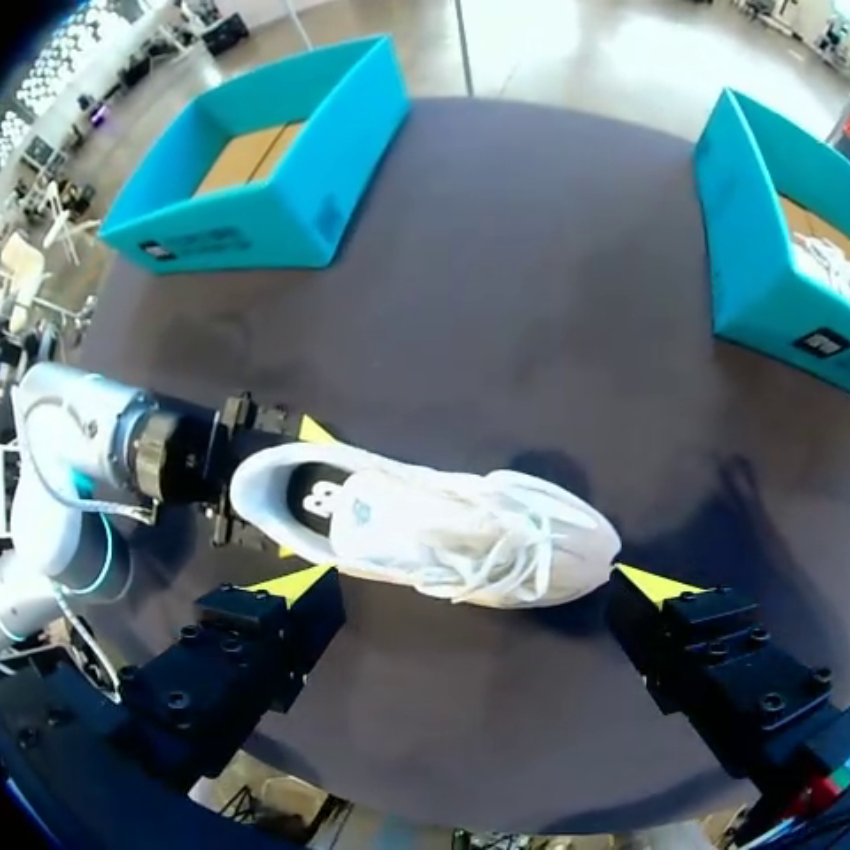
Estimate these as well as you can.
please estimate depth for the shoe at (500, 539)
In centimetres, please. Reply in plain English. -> The shoe at (500, 539) sits 22.0 centimetres from the camera.
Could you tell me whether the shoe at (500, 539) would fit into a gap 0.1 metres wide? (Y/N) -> Y.
